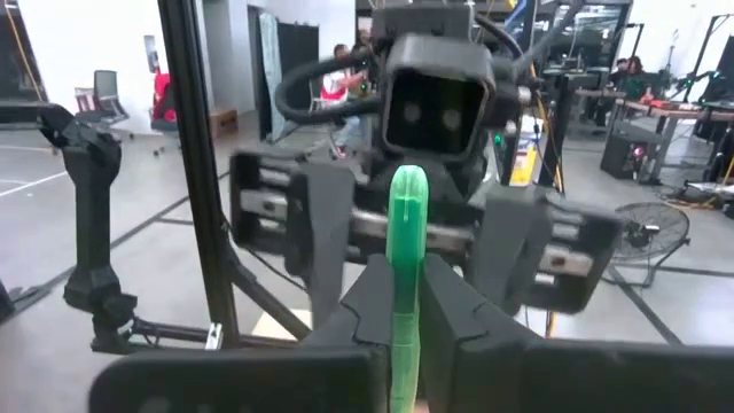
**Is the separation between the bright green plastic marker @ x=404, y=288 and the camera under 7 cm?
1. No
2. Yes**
1

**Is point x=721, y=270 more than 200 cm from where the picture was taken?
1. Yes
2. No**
1

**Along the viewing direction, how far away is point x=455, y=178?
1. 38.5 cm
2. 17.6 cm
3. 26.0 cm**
2

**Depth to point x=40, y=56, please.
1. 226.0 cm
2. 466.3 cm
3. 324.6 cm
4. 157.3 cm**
2

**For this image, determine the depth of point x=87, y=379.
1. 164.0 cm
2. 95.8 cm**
1

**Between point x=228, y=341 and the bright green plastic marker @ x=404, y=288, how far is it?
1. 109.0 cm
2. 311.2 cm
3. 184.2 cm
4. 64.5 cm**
4

